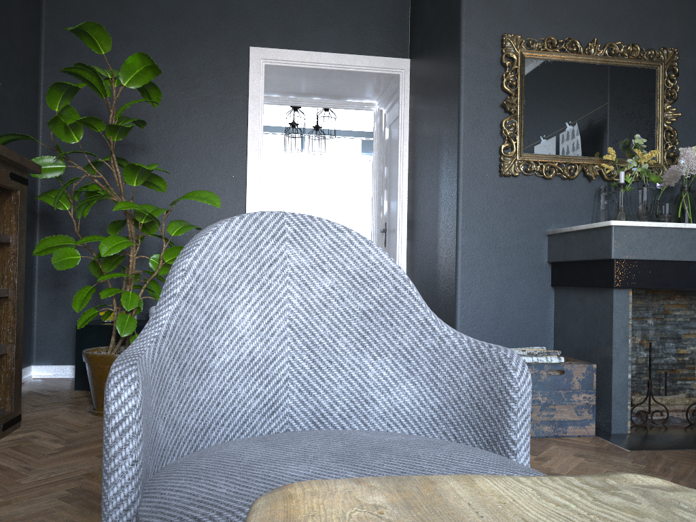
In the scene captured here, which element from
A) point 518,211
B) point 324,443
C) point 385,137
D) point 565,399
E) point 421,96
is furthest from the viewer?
point 385,137

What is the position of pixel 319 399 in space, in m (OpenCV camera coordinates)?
(-0.05, 0.24, 1.12)

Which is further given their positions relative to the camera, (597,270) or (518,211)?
(518,211)

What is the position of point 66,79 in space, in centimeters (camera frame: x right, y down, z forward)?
(-187, -127, 401)

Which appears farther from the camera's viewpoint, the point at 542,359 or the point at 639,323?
the point at 639,323

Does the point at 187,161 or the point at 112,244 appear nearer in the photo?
the point at 112,244

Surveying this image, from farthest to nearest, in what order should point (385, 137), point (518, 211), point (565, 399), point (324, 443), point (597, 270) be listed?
1. point (385, 137)
2. point (518, 211)
3. point (597, 270)
4. point (565, 399)
5. point (324, 443)

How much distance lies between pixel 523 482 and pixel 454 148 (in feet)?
9.98

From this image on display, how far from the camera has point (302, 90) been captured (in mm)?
4942

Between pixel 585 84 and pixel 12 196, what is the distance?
293 cm

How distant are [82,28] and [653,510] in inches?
126

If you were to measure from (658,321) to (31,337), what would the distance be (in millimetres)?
3843

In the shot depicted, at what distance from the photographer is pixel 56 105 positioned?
300 cm

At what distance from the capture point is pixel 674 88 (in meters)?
3.39

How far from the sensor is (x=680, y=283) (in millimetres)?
2769

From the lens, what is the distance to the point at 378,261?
1143 mm

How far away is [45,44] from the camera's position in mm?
3991

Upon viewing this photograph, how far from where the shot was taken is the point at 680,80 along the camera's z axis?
3.43 metres

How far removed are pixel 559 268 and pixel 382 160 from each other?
239 centimetres

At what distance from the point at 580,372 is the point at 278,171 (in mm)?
6634

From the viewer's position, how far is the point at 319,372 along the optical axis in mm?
1122

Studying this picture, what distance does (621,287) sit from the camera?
2725 millimetres

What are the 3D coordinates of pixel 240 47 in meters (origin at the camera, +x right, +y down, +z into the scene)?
(-0.74, -1.55, 4.18)
